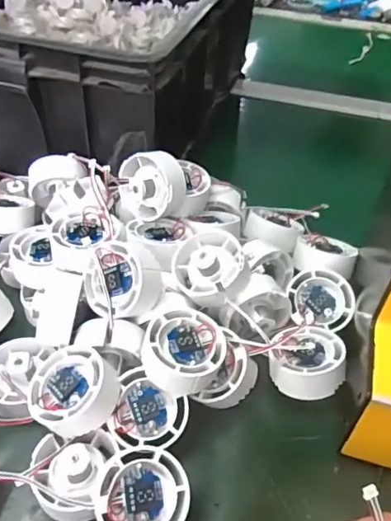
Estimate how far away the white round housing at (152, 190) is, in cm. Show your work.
Opposite edges: (152, 151), (152, 220)
Actual size ≈ 5.8 cm
Size in the image = 220 − 151 = 69 px
Focal length ≈ 500 px
Distance = focal length × actual size / size in the image = 500 × 5.8 / 69 = 42.0 cm
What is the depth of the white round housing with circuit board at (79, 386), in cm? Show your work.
Opposite edges: (28, 392), (120, 392)
Actual size ≈ 6.0 cm
Size in the image = 120 − 28 = 92 px
Distance = focal length × actual size / size in the image = 500 × 6.0 / 92 = 32.6 cm
